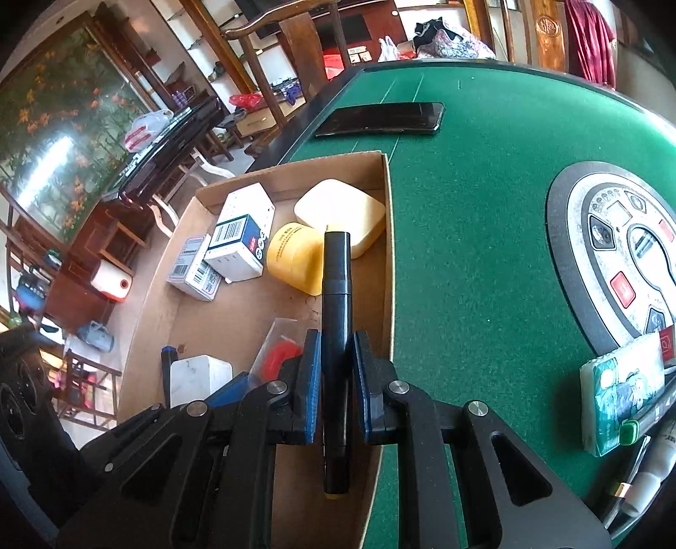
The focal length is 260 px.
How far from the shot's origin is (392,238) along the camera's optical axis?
13.7 cm

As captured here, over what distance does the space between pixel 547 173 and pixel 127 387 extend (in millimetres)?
404

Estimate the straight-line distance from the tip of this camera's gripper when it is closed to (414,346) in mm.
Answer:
46

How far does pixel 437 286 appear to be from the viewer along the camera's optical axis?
0.15 metres

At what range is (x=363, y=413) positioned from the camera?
0.07m

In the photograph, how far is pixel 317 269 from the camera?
149mm

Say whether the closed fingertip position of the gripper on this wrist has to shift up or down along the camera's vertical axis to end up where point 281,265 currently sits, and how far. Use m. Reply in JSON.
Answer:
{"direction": "up", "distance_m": 0.043}

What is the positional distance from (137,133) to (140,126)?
1.91 inches

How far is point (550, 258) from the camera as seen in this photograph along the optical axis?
12.9 cm

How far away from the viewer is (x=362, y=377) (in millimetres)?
86

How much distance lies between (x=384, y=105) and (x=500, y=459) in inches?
14.08

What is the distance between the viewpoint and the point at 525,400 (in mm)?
100

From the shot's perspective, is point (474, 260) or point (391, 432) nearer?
point (391, 432)

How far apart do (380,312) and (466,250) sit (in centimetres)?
7.2

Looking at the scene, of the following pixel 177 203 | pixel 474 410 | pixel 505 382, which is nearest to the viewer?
pixel 474 410

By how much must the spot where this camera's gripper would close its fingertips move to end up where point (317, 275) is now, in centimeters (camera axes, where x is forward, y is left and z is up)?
(2.2, 1.1, 3.6)

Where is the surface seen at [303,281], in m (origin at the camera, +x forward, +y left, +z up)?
(0.151, 0.018, -0.004)

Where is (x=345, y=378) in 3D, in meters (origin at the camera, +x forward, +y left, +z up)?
(0.110, -0.005, -0.046)

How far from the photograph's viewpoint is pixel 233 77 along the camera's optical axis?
6.244 feet

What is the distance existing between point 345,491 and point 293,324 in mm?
98

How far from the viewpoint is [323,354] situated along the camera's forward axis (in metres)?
0.11

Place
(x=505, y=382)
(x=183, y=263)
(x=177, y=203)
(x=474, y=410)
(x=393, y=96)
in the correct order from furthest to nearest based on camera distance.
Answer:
(x=177, y=203) → (x=393, y=96) → (x=183, y=263) → (x=505, y=382) → (x=474, y=410)

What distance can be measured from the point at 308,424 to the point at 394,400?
28 mm

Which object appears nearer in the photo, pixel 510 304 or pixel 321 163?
pixel 510 304

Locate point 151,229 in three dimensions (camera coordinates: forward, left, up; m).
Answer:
(2.158, 1.863, 0.467)

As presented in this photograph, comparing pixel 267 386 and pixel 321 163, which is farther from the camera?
pixel 321 163

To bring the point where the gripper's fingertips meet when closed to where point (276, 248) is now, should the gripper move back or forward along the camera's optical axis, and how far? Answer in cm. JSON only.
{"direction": "forward", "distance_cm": 2.2}
